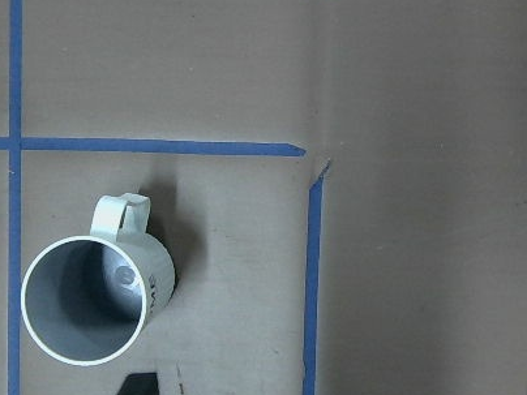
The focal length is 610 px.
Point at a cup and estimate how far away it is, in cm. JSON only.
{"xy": [97, 287], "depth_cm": 47.4}
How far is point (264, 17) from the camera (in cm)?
45.6
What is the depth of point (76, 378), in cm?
48.2
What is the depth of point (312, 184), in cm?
46.3
